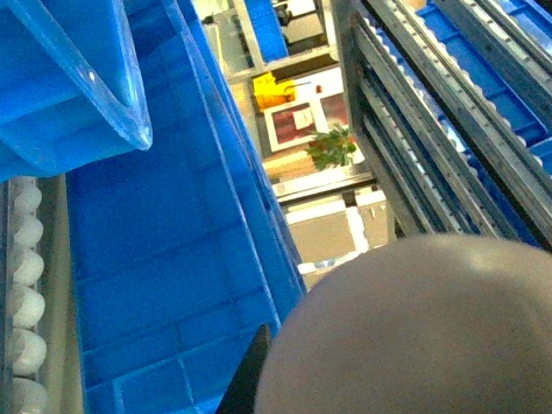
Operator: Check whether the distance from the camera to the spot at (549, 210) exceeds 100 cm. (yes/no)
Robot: No
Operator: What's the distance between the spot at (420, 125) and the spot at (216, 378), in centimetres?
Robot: About 78.9 cm
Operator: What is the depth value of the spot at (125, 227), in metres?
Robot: About 0.379 m
